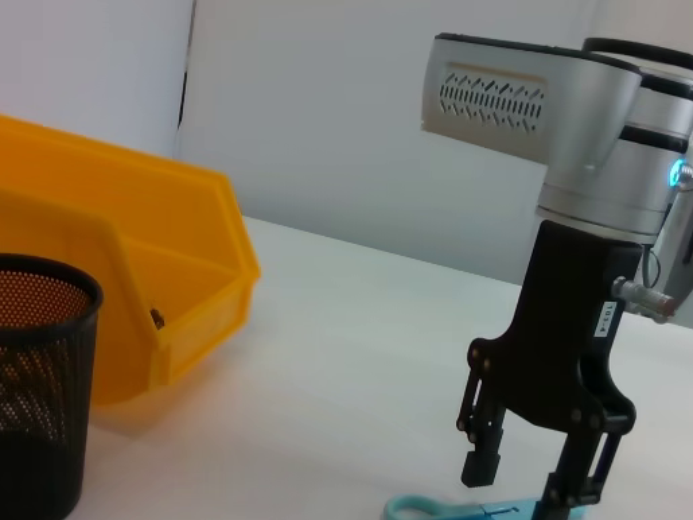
Question: So how far away from us is the spot at <234, 290> in this picture in centimetres? Tell me briefly.
Answer: Depth: 51.4cm.

Question: Please give distance of the spot at <234, 290> from the spot at <450, 418>. (in centimetres) Tell me briefly.
Answer: Approximately 16.4cm.

Question: Depth estimate for the spot at <467, 124>, please. (in centimetres) Tell me briefly.
Answer: Looks like 35.2cm.

Question: I'm trying to tell which is farther from the camera, the spot at <581, 379> or the spot at <65, 183>. Tell me briefly.
Answer: That's the spot at <65, 183>.

Question: For this image, determine the depth of the spot at <159, 478>. (in centimetres) Tell me briefly.
Answer: Around 41.6cm.

Question: Tell me the distance from the camera to the spot at <450, 418>. (in centimetres) Tell me briefly.
Answer: About 53.7cm.

Question: Calculate the distance from the spot at <159, 478> to the spot at <65, 183>. (in centimetres) Tell me briefly.
Answer: Estimated: 23.7cm.

